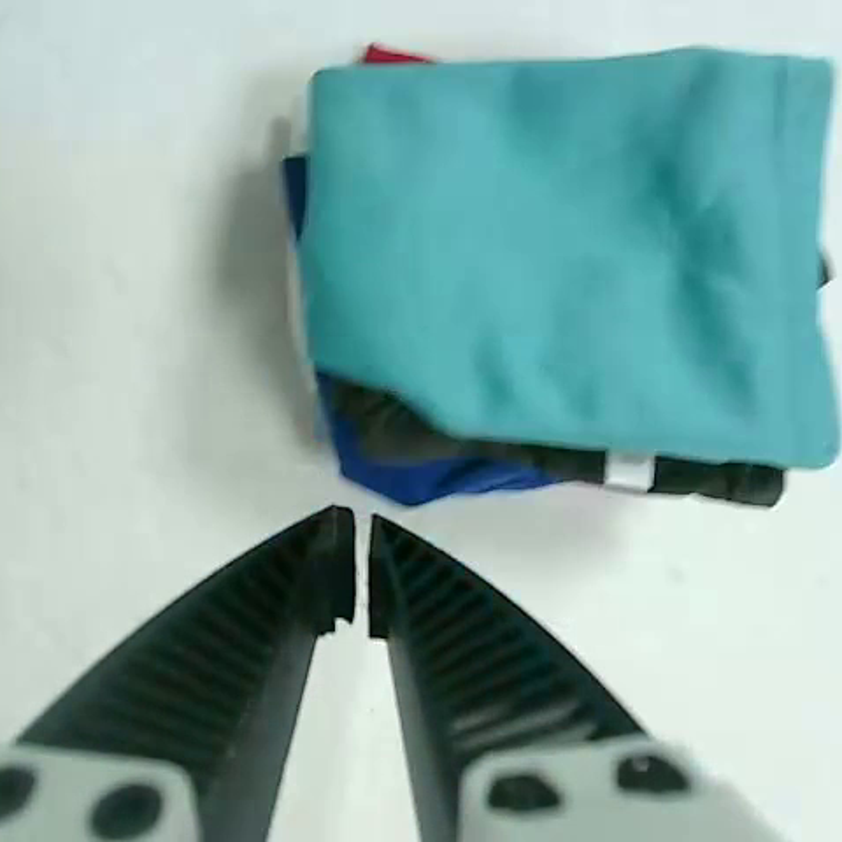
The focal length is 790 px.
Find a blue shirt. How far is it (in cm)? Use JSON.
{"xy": [409, 470], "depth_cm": 26.0}
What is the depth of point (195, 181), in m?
0.32
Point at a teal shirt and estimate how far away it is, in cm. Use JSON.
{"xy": [574, 246], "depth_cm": 26.5}
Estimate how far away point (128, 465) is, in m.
0.30
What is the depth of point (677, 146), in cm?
27.1
